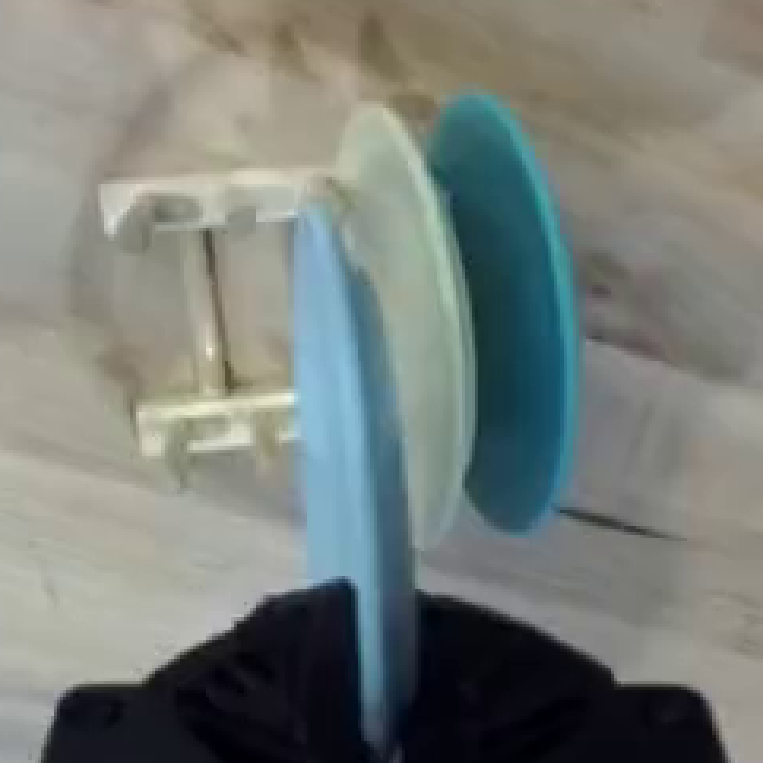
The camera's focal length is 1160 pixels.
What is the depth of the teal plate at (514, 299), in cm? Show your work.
Real size ≈ 10.3 cm
Edge pixels: (486, 96), (535, 524)
Size in pixels = √((535 − 486)² + (524 − 96)²) = 431 px
Depth = focal length × real size ÷ size in pixels = 1160 × 10.3 ÷ 431 = 27.7 cm
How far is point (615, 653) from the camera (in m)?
0.423
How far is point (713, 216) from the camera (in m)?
0.369
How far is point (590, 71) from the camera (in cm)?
35.0
